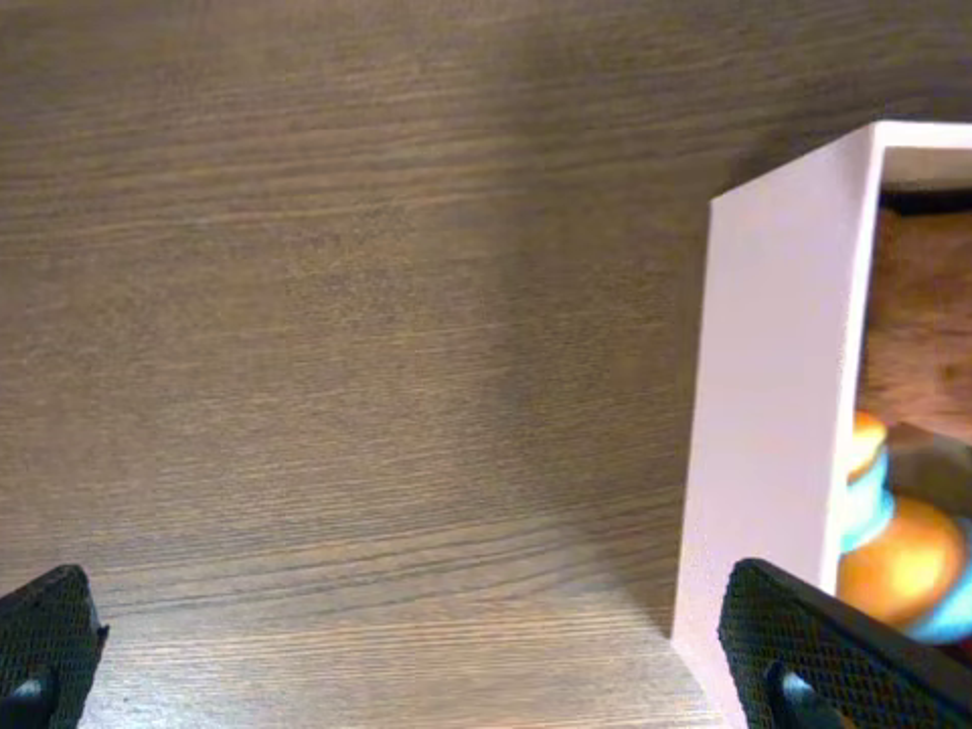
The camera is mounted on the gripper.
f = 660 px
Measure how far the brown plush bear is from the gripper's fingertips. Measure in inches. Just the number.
7.5

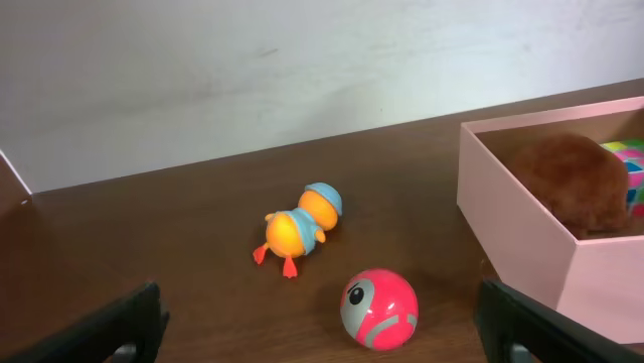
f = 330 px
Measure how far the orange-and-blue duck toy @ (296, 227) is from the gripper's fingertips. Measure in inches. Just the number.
9.5

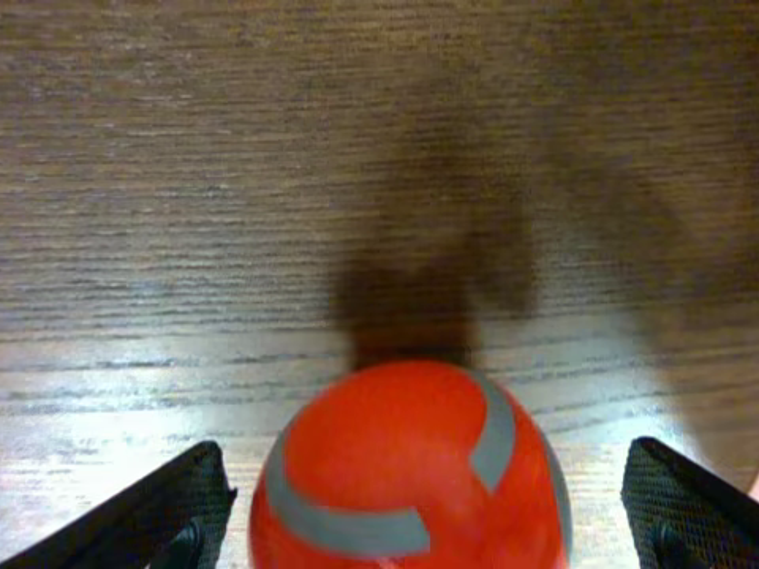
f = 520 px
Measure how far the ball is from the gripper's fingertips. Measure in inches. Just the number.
0.7

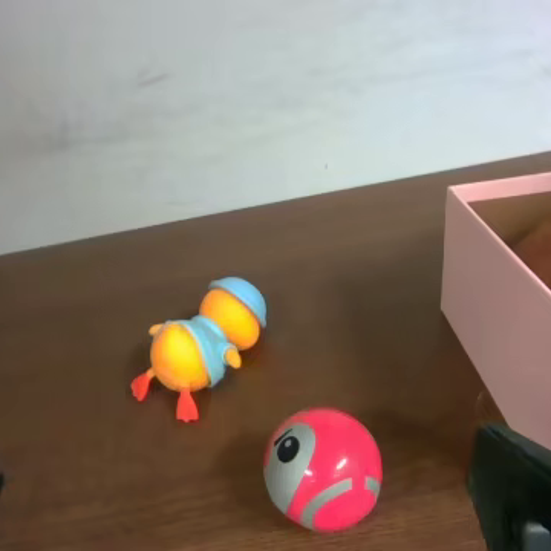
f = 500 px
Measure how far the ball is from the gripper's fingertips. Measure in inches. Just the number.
5.7

